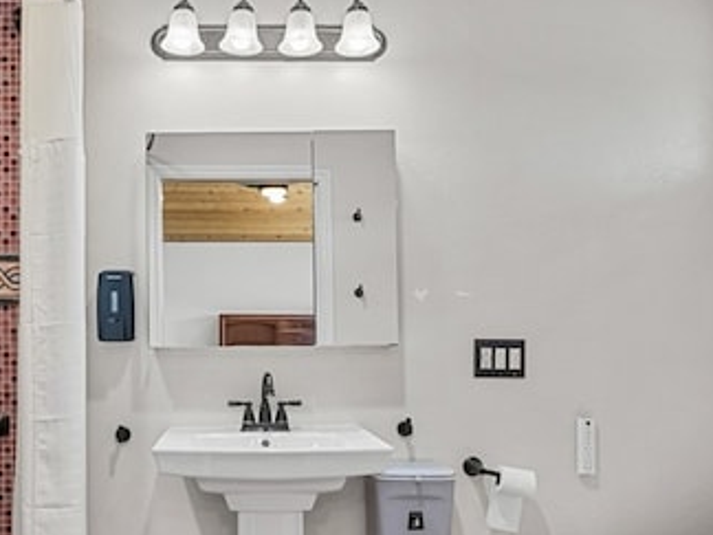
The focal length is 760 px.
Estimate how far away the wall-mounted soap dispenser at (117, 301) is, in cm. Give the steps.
Edge pixels: (115, 270), (115, 343)
Actual size ≈ 22.4 cm
Size in the image = 343 − 270 = 73 px
Depth = focal length × actual size / size in the image = 760 × 22.4 / 73 = 233.2 cm
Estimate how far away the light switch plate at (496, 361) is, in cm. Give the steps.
Edge pixels: (472, 358), (525, 358)
Actual size ≈ 17.0 cm
Size in the image = 525 − 472 = 53 px
Depth = focal length × actual size / size in the image = 760 × 17.0 / 53 = 243.8 cm
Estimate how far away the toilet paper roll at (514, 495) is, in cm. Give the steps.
Edge pixels: (511, 466), (511, 533)
Actual size ≈ 20.6 cm
Size in the image = 533 − 466 = 67 px
Depth = focal length × actual size / size in the image = 760 × 20.6 / 67 = 233.7 cm
